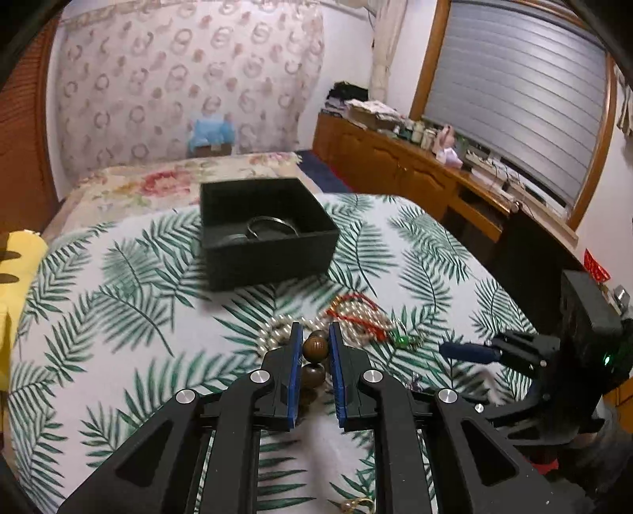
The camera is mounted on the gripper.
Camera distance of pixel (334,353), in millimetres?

94 millimetres

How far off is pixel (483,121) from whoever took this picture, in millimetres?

1156 millimetres

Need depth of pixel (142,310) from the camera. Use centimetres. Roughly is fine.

18 centimetres

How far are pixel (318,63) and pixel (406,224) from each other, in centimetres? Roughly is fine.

210 centimetres

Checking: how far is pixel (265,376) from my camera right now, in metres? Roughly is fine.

0.08 metres

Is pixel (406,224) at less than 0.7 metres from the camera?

Yes

